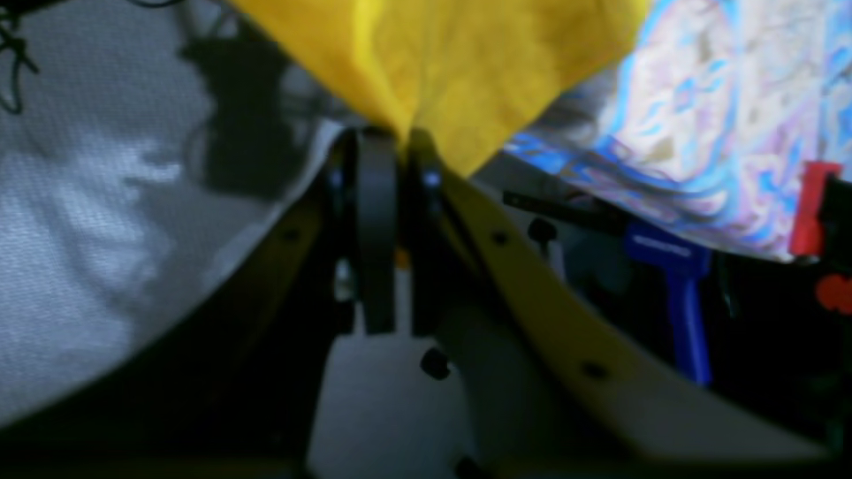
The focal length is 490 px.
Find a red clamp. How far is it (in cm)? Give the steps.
Position in the image: (810, 209)
Edges: (806, 255), (823, 162)
Span in pixels = √((823 - 806)² + (255 - 162)²) = 95 px
Physical span ≈ 5.5 cm
Depth = focal length × physical span / span in pixels = 490 × 5.5 / 95 = 28.4 cm
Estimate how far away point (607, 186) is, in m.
0.244
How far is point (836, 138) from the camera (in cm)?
29.4
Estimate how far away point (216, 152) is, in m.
0.803
